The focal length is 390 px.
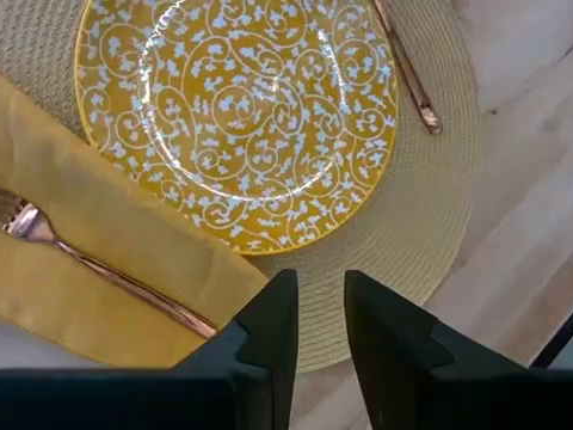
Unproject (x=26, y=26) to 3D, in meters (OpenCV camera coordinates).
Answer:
(-0.154, -0.112, 0.227)

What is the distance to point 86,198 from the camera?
0.227 m

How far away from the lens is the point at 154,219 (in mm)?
234

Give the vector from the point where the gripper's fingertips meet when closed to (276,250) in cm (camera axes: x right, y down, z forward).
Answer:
(-1.6, 0.4, 15.7)

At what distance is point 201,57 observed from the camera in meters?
0.256

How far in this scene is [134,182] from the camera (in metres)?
0.238

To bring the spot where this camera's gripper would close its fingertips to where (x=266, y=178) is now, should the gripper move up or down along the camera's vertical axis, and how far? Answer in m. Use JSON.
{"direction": "up", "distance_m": 0.046}

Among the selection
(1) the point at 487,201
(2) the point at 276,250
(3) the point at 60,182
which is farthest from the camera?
(1) the point at 487,201

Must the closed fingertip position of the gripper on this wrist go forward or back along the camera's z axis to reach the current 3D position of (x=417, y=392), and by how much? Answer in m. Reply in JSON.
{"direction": "back", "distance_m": 0.050}

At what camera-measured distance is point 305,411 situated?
30.3cm

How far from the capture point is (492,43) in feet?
1.154

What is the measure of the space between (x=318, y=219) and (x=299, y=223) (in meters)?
0.015

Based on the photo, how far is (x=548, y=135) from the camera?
383 mm

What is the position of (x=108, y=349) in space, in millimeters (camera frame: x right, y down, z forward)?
(-111, 84, 238)

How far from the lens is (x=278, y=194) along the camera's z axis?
0.912 ft

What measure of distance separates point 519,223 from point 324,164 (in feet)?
0.722

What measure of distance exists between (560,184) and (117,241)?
41.5 centimetres

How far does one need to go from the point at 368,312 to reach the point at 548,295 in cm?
40.7

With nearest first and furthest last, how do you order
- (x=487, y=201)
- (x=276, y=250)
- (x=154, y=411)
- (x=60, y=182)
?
(x=154, y=411)
(x=60, y=182)
(x=276, y=250)
(x=487, y=201)

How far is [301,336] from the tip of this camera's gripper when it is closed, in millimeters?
202

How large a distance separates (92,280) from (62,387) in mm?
226

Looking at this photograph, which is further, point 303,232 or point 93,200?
point 303,232

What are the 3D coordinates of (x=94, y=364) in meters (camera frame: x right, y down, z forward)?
(-0.124, 0.097, 0.247)

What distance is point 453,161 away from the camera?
13.44 inches

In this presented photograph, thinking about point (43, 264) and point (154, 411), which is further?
point (43, 264)

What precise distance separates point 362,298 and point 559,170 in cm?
40.6

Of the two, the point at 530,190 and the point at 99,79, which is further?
the point at 530,190
